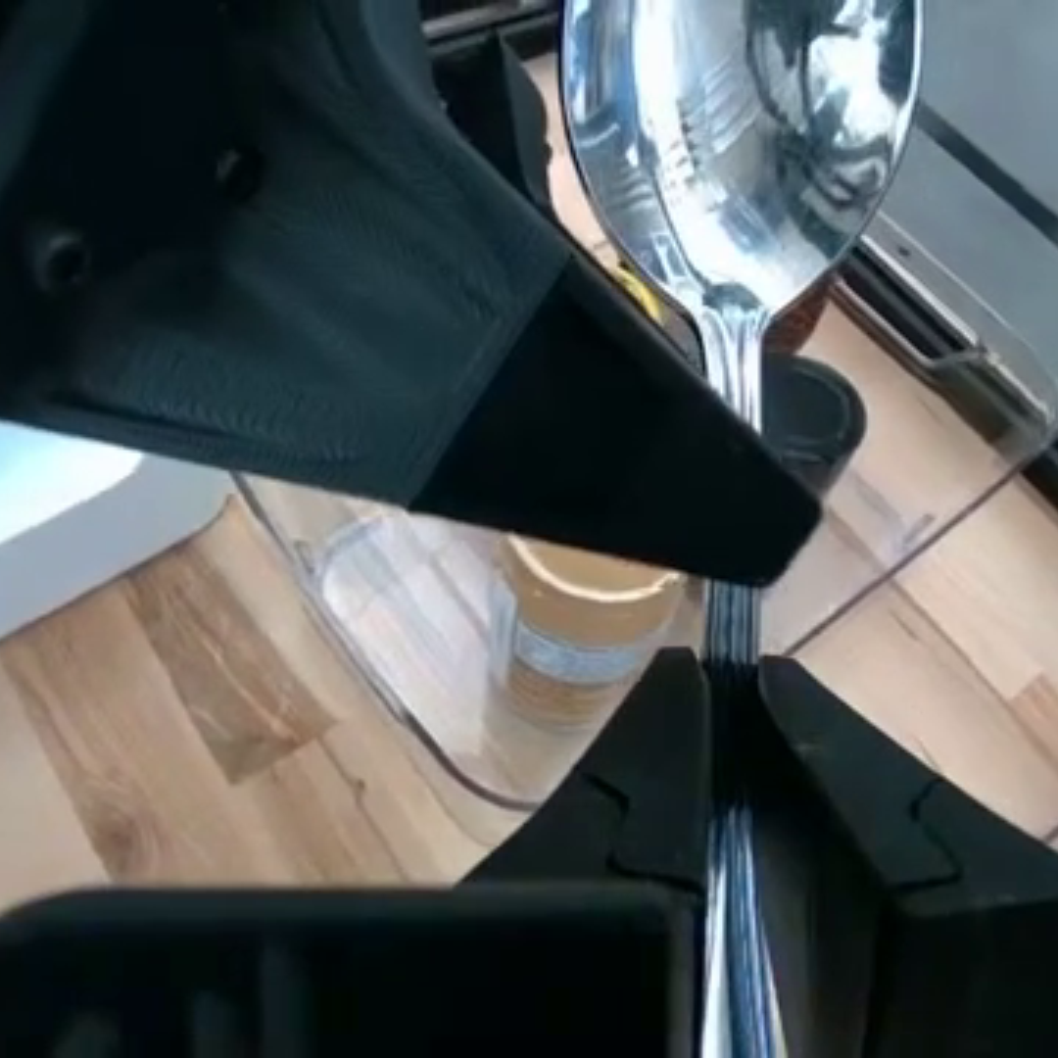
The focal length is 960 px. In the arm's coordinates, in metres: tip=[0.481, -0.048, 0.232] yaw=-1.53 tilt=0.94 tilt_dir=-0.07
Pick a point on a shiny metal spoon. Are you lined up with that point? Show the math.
Shiny metal spoon: at (747, 133)
Spot straight below the gripper: (732, 694)
Offset right in the image: about -0.004 m
Offset up in the image: about 0.050 m
Image right, in the arm's axes = (cos(yaw), sin(yaw)) = (cos(-1.53), sin(-1.53)) = (0.041, -0.999)
Image up, in the arm's axes = (-sin(yaw), cos(yaw)) = (0.999, 0.041)
Move = offset right * image right + offset up * image up = -0.004 * (0.041, -0.999) + 0.050 * (0.999, 0.041) = (0.050, 0.006) m
New position = tip + move = (0.481, -0.048) + (0.050, 0.006) = (0.531, -0.042) m
Distance to move = sqrt(0.050^2 + 0.006^2) = 0.050 m
Lined up (within 0.02 m)? 0.050 >= 0.02, so no
